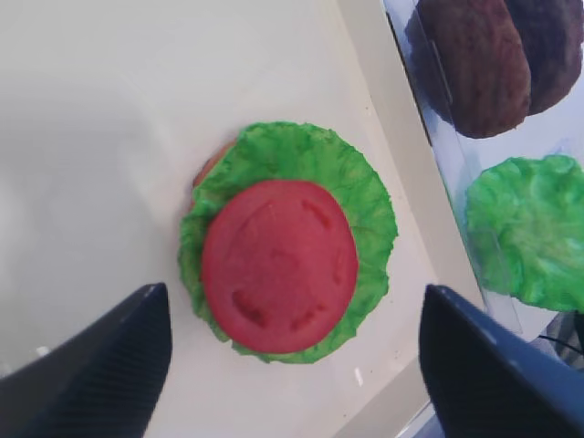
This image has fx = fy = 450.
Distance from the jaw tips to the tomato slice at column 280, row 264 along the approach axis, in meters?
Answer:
0.052 meters.
